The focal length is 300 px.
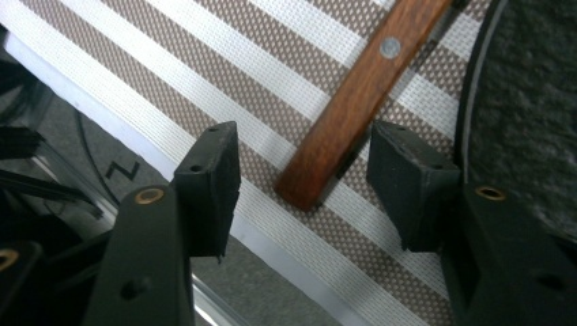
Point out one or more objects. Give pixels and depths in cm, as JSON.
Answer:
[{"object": "wooden-handled fork", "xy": [354, 102], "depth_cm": 9.9}]

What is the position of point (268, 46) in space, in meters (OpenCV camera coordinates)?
(-0.008, -0.045, 0.112)

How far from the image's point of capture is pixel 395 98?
4.06 inches

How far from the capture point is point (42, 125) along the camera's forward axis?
3.653 ft

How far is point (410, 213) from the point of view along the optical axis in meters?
0.077

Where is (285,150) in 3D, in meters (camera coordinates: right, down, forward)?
(-0.001, -0.005, 0.115)

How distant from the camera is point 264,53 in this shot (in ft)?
0.371

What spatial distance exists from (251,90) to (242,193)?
42 mm

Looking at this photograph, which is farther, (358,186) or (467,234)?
(358,186)

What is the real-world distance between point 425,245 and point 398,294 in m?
0.043

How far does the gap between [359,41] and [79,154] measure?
1.264 m

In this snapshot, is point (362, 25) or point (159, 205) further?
point (362, 25)

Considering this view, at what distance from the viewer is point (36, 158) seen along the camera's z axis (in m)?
1.132

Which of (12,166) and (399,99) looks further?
(12,166)

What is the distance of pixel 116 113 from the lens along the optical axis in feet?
0.437

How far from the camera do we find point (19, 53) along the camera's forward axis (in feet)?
0.470

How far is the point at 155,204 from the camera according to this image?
0.071 meters

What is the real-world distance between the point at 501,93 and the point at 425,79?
0.075ft
